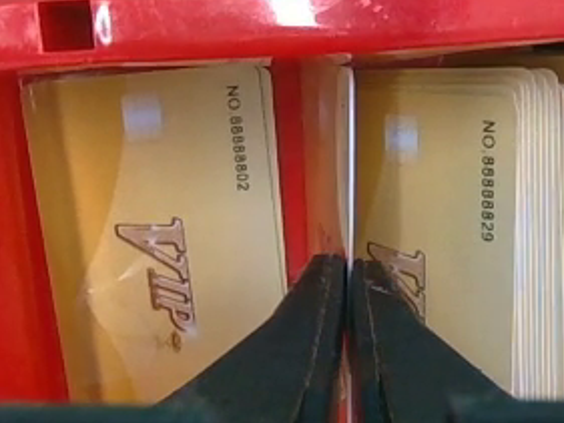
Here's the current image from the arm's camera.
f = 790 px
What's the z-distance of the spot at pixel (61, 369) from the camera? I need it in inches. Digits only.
7.7
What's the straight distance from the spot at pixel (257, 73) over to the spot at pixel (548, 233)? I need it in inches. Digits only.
2.9
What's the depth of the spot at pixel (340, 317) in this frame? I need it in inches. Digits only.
4.7
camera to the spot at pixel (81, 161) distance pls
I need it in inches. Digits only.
7.3
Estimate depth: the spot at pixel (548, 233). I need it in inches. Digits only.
6.1
